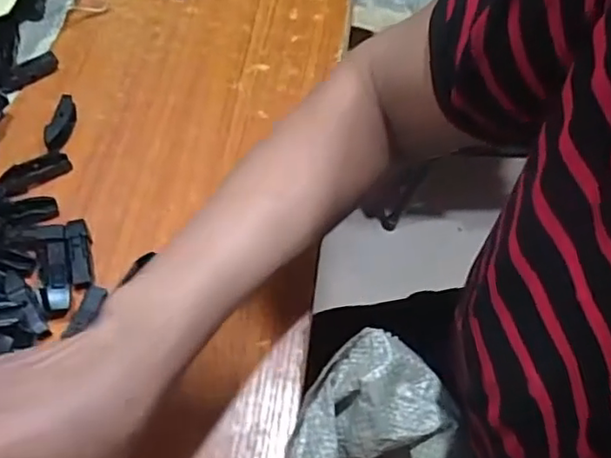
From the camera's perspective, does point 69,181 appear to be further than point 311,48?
No

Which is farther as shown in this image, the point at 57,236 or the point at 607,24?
the point at 57,236

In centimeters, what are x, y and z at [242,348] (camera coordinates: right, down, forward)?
(-4.2, 8.1, 41.3)

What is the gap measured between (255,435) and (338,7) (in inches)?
15.49

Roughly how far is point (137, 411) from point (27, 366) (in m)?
0.055

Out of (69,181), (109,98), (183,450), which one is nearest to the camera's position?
(183,450)

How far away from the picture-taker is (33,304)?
0.408 m

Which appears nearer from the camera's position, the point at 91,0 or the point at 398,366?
the point at 398,366

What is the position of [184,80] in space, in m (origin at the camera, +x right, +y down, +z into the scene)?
(-0.104, -0.128, 0.528)

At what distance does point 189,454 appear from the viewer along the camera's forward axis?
0.380m

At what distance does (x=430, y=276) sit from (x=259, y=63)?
0.675m

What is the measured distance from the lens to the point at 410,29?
34.0 cm

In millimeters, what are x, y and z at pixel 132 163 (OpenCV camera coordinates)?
(-138, -52, 488)

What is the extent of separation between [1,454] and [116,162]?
11.04 inches

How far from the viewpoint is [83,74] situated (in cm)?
52.5

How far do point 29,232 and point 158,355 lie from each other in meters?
0.197

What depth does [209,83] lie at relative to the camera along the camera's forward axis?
52.4 cm

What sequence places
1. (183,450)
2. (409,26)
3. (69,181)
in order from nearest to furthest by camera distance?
(409,26)
(183,450)
(69,181)

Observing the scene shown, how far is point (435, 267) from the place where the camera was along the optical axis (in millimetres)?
1117

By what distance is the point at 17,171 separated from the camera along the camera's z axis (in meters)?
0.462

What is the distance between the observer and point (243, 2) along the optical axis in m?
0.578

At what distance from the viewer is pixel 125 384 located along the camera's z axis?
28.0cm

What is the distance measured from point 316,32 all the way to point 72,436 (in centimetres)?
41.6
